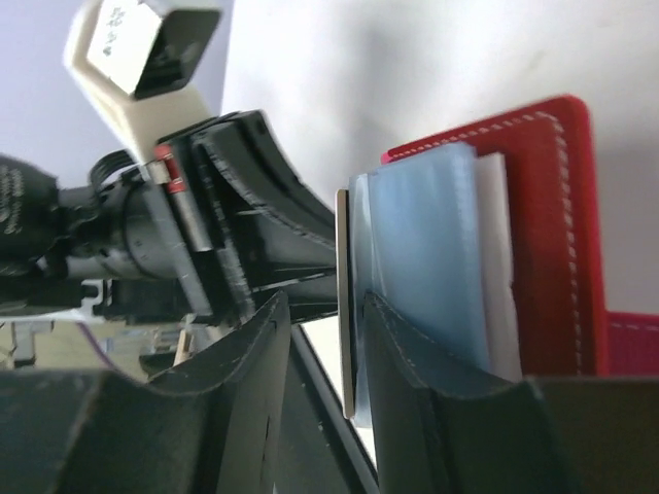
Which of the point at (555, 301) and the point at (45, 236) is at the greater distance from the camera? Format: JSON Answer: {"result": "point at (45, 236)"}
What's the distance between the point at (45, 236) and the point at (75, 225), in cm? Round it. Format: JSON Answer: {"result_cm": 2}
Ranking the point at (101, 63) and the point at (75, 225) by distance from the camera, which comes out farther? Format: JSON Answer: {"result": "point at (75, 225)"}
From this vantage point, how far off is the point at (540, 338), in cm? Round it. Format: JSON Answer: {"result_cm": 10}
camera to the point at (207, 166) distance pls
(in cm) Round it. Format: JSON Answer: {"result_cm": 17}
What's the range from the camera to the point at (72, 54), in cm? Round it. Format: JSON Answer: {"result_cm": 16}
